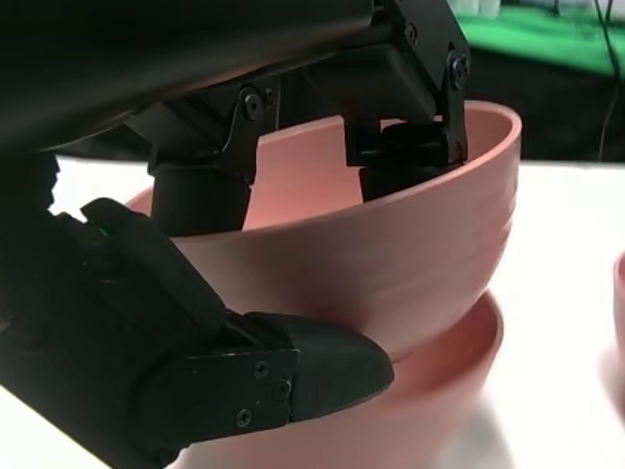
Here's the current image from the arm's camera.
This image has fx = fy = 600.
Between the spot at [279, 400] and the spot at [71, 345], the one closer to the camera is the spot at [71, 345].
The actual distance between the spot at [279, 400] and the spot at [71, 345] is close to 4 cm.
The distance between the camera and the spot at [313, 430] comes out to 17 cm.
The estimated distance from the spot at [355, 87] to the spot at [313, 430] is 10 cm.
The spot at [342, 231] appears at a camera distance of 12 cm.
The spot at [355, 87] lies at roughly 13 cm from the camera.
